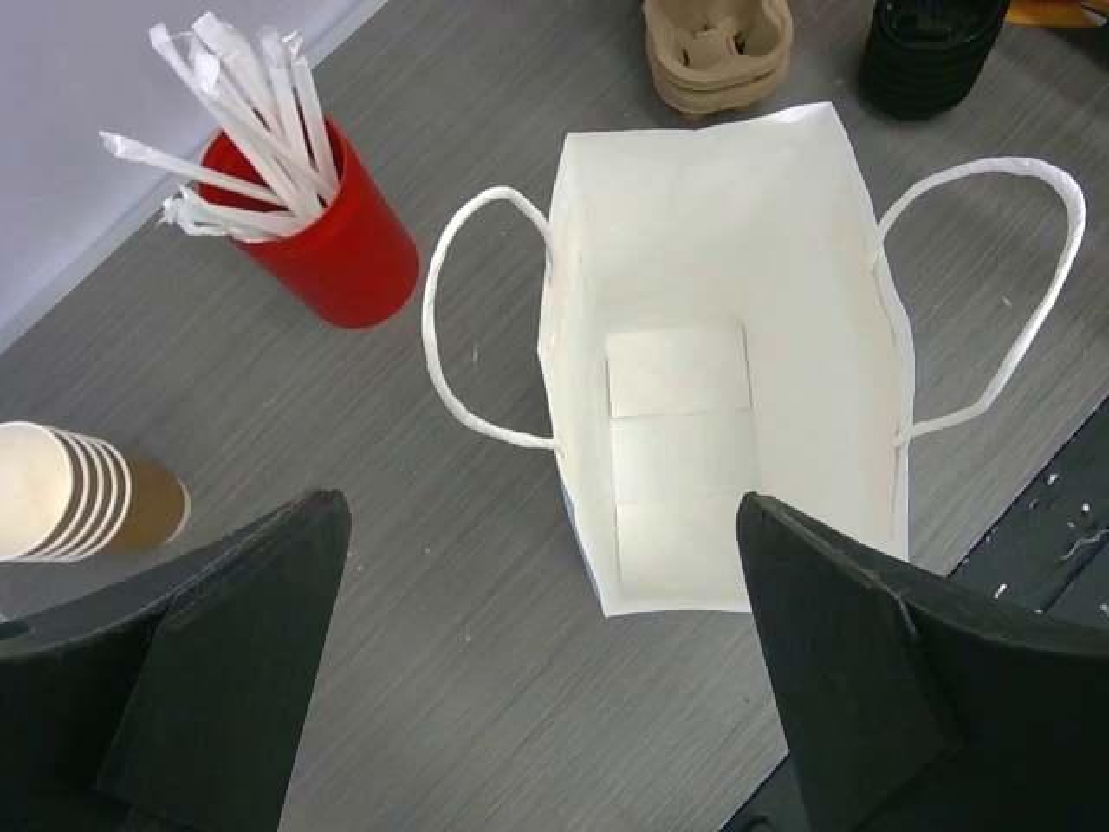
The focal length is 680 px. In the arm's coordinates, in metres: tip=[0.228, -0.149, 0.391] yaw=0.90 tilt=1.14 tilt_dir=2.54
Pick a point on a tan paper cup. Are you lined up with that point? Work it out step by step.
Tan paper cup: pixel (40, 472)
Going straight down, the gripper lands at: (611, 572)
Gap right in the image ~ -0.356 m
Gap up in the image ~ 0.057 m
Image right, in the arm's axes = (cos(yaw), sin(yaw)) = (cos(0.90), sin(0.90)) = (0.622, 0.783)
Image up, in the arm's axes = (-sin(yaw), cos(yaw)) = (-0.783, 0.622)
Move = gap right * image right + gap up * image up = -0.356 * (0.622, 0.783) + 0.057 * (-0.783, 0.622) = (-0.266, -0.243) m
Goal = tip + move = (0.228, -0.149) + (-0.266, -0.243) = (-0.038, -0.392) m
Length of the move = sqrt((-0.266)**2 + (-0.243)**2) = 0.360 m
Lined up (within 0.02 m)? 0.360 >= 0.02, so no
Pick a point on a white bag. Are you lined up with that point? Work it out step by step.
White bag: pixel (725, 338)
Going straight down, the gripper lands at: (611, 572)
Gap right in the image ~ 0.094 m
Gap up in the image ~ 0.179 m
Image right, in the arm's axes = (cos(yaw), sin(yaw)) = (cos(0.90), sin(0.90)) = (0.622, 0.783)
Image up, in the arm's axes = (-sin(yaw), cos(yaw)) = (-0.783, 0.622)
Move = gap right * image right + gap up * image up = 0.094 * (0.622, 0.783) + 0.179 * (-0.783, 0.622) = (-0.082, 0.185) m
Goal = tip + move = (0.228, -0.149) + (-0.082, 0.185) = (0.146, 0.036) m
Length of the move = sqrt((-0.082)**2 + 0.185**2) = 0.202 m
Lined up (within 0.02 m)? 0.202 >= 0.02, so no
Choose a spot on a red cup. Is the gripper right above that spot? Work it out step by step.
Red cup: pixel (349, 264)
Going straight down, the gripper lands at: (611, 572)
Gap right in the image ~ -0.179 m
Gap up in the image ~ 0.213 m
Image right, in the arm's axes = (cos(yaw), sin(yaw)) = (cos(0.90), sin(0.90)) = (0.622, 0.783)
Image up, in the arm's axes = (-sin(yaw), cos(yaw)) = (-0.783, 0.622)
Move = gap right * image right + gap up * image up = -0.179 * (0.622, 0.783) + 0.213 * (-0.783, 0.622) = (-0.278, -0.008) m
Goal = tip + move = (0.228, -0.149) + (-0.278, -0.008) = (-0.050, -0.157) m
Length of the move = sqrt((-0.278)**2 + (-0.008)**2) = 0.278 m
Lined up (within 0.02 m)? 0.278 >= 0.02, so no
